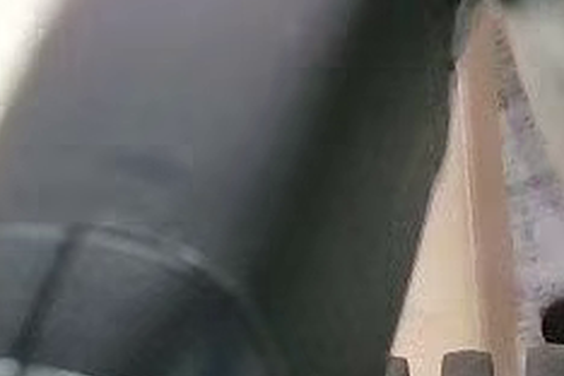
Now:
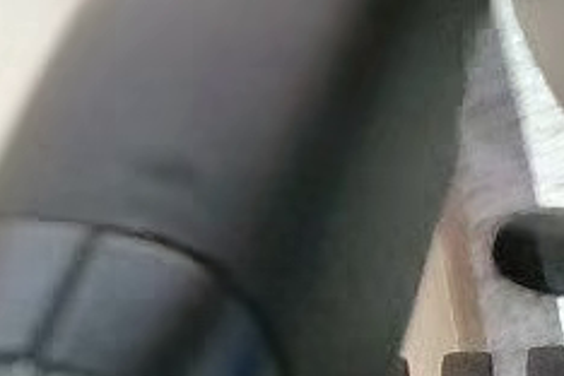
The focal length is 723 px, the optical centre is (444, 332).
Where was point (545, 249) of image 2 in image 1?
out of view
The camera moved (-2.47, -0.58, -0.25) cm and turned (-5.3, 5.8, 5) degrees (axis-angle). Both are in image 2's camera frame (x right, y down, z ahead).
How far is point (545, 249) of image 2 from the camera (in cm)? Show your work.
In image 1: out of view, so can't triangulate
Depth: about 60.5 cm
